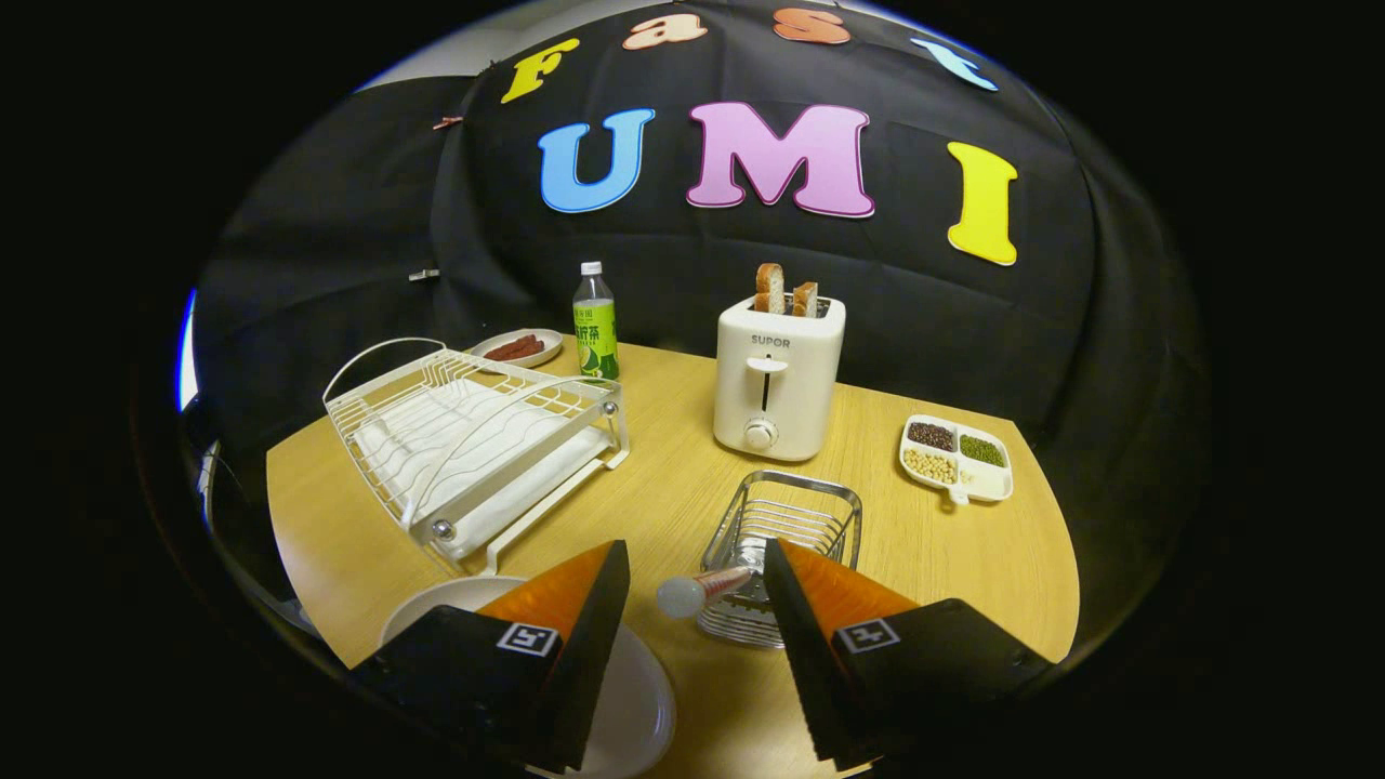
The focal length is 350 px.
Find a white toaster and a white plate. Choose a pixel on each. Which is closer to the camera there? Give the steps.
White toaster: at (776, 347), depth: about 30.4 cm
White plate: at (550, 337), depth: about 70.7 cm
Compare the depths: 30.4 < 70.7
Closer to the camera: white toaster
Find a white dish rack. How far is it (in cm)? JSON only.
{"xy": [478, 434], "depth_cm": 38.6}
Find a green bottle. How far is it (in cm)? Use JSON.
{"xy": [593, 301], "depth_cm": 44.8}
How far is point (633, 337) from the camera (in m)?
0.751
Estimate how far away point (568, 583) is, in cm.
10.3
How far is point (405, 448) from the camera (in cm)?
34.7
